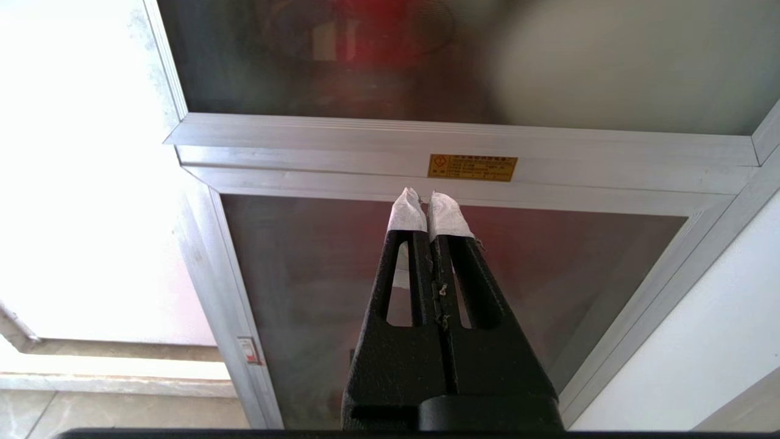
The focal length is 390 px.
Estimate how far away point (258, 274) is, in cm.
51.3
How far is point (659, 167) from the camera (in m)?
0.394
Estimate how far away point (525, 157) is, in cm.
38.6
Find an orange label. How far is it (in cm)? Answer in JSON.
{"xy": [472, 166], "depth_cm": 39.1}
